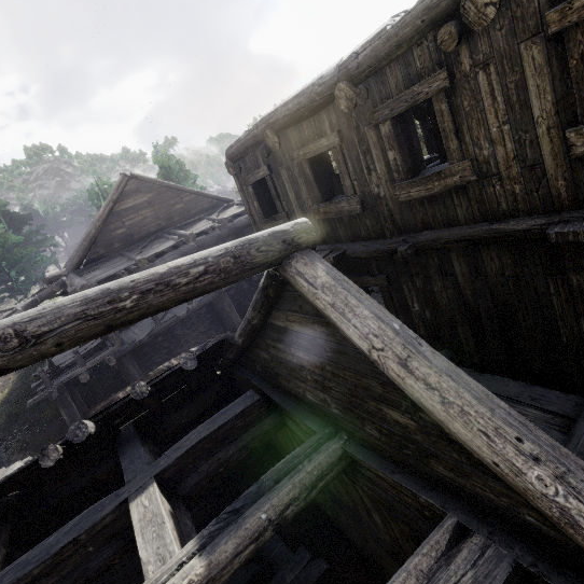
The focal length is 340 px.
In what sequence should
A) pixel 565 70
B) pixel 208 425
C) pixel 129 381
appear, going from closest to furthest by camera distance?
pixel 565 70, pixel 208 425, pixel 129 381

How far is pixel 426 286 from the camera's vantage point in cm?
586

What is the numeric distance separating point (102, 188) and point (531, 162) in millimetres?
43828

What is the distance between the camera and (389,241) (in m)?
5.92

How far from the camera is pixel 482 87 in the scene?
12.5 ft

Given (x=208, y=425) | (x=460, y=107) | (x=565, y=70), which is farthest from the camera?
(x=208, y=425)

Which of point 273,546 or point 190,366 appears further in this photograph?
point 273,546

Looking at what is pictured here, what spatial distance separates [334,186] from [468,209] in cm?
972

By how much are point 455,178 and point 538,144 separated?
1.01m

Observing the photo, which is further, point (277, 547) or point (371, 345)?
point (277, 547)

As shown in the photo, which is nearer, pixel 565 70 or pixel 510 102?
pixel 565 70

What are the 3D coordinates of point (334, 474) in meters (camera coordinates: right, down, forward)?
(0.55, 2.31, 4.44)

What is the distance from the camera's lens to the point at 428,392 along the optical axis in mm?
2791

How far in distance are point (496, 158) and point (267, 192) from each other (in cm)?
578

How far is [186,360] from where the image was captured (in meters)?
6.21

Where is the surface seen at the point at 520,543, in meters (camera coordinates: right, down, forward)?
(1.84, 2.01, 2.76)

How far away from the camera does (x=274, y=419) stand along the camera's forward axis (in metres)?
6.36

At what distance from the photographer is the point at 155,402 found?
6.60 metres

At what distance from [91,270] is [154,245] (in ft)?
8.91

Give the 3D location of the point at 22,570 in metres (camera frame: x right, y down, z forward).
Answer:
(-3.47, 3.58, 4.75)

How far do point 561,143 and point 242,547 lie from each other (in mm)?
5548

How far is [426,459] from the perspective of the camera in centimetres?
341

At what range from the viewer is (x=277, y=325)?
16.7ft
